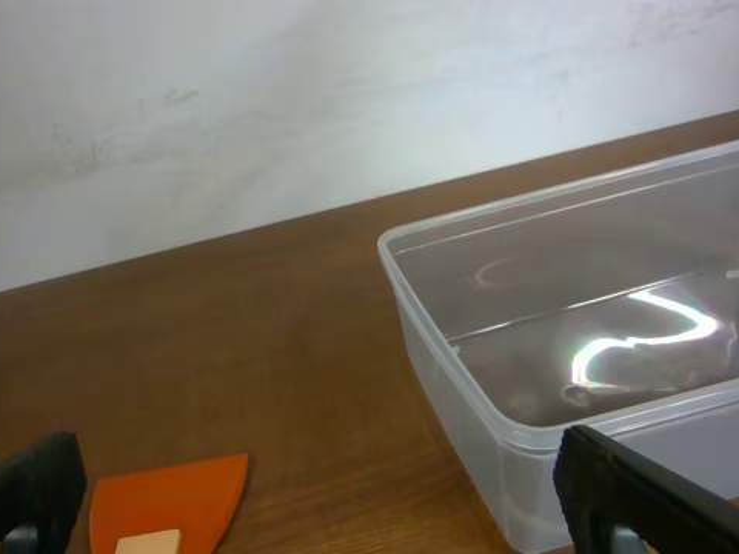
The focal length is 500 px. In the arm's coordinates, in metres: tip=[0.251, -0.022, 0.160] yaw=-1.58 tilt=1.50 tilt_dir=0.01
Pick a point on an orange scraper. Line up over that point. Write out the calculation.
Orange scraper: at (183, 497)
Where the gripper would land: below the picture
Offset right in the picture: about -0.113 m
Offset up in the picture: about 0.121 m
Picture right, in the arm's axes = (cos(yaw), sin(yaw)) = (cos(-1.58), sin(-1.58)) = (-0.009, -1.000)
Picture up, in the arm's axes = (-sin(yaw), cos(yaw)) = (1.000, -0.009)
Move = offset right * picture right + offset up * picture up = -0.113 * (-0.009, -1.000) + 0.121 * (1.000, -0.009) = (0.122, 0.112) m
New position = tip + move = (0.251, -0.022) + (0.122, 0.112) = (0.373, 0.090) m
Distance to move = sqrt(0.122^2 + 0.112^2) = 0.166 m
Lined up to begin with (within 0.02 m)? 0.166 >= 0.02, so no
